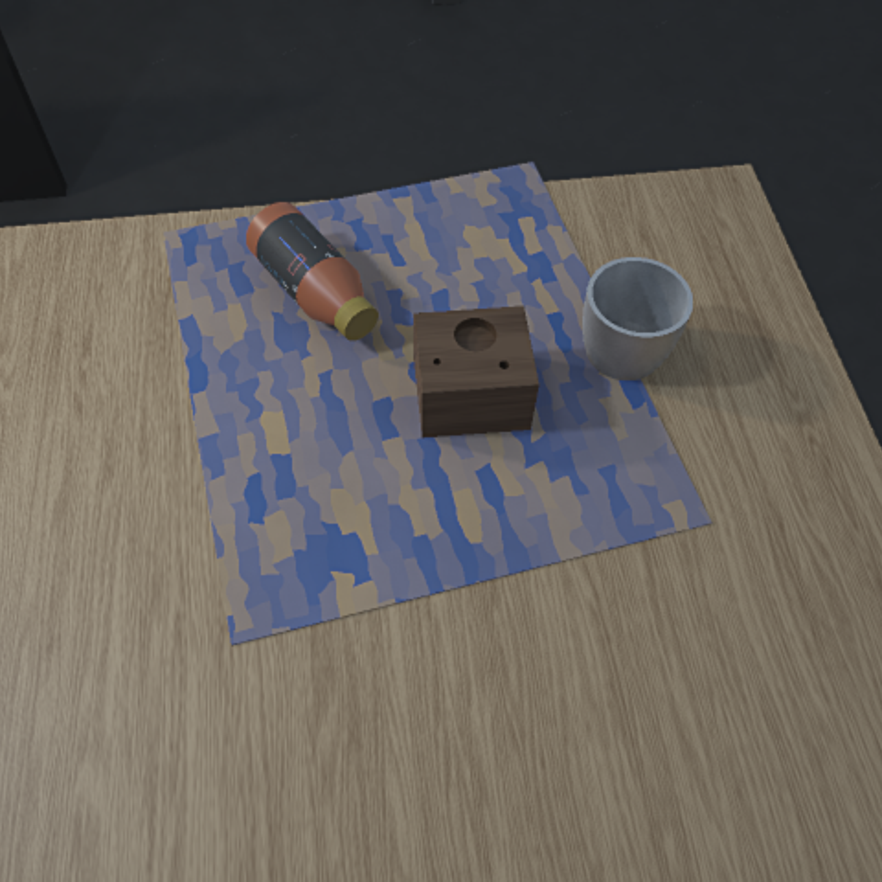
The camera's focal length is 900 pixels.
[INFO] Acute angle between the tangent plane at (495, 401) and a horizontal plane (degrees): 90
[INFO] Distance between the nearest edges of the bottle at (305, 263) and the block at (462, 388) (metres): 0.034
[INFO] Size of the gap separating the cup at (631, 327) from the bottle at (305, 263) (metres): 0.146
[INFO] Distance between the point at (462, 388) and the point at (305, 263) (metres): 0.159
